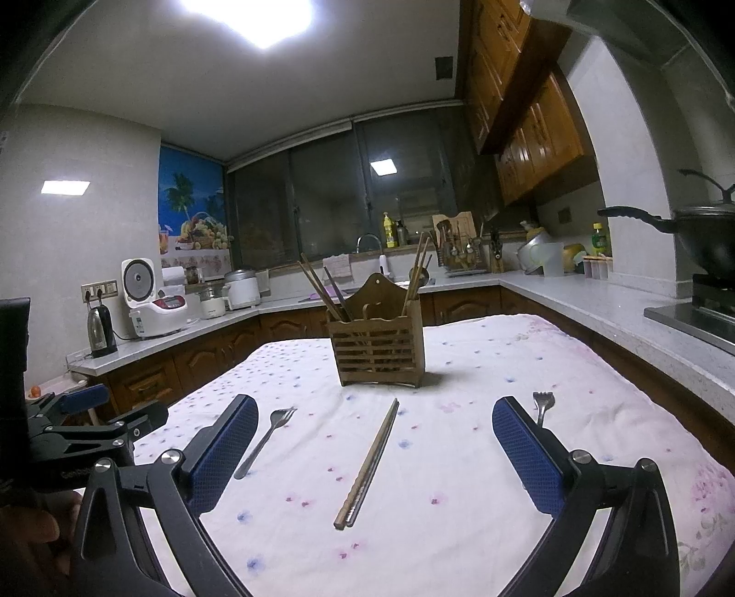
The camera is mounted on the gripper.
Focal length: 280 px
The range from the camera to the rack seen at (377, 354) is forty-six centimetres.
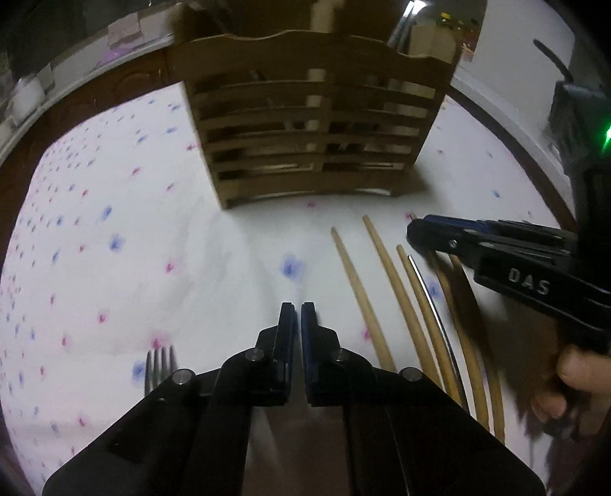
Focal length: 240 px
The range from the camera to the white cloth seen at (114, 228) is fifteen centimetres.
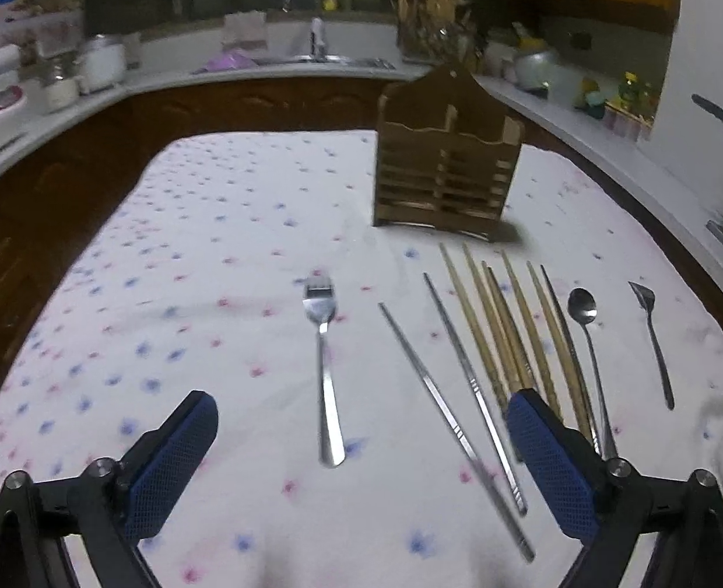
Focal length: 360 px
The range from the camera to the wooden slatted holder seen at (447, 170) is thirty-four centimetres.
